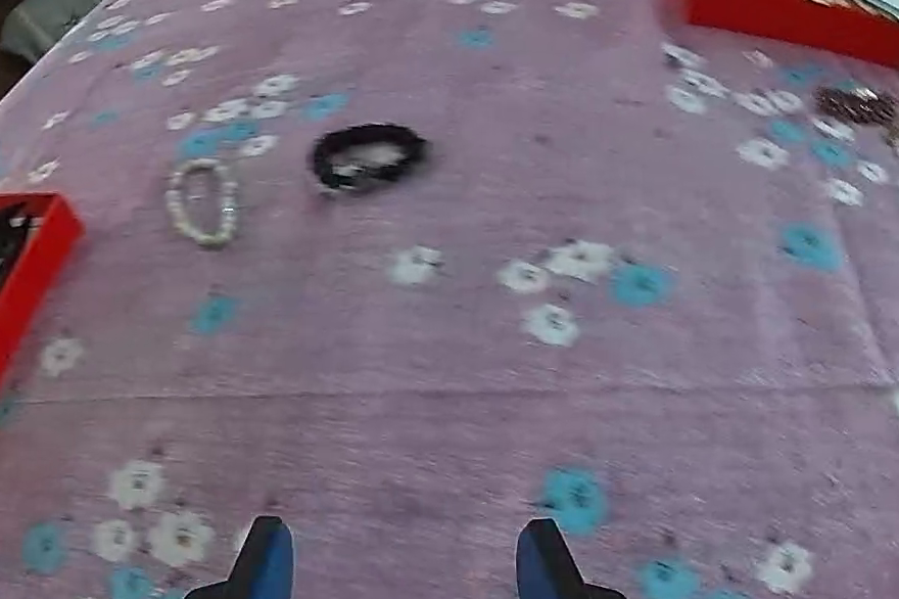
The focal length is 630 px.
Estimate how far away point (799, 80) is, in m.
0.296
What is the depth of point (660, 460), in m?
0.207
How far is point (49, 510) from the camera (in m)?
0.243
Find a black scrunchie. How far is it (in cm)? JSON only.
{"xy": [330, 160], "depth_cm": 31.3}
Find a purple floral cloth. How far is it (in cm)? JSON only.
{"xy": [676, 313], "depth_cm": 23.5}
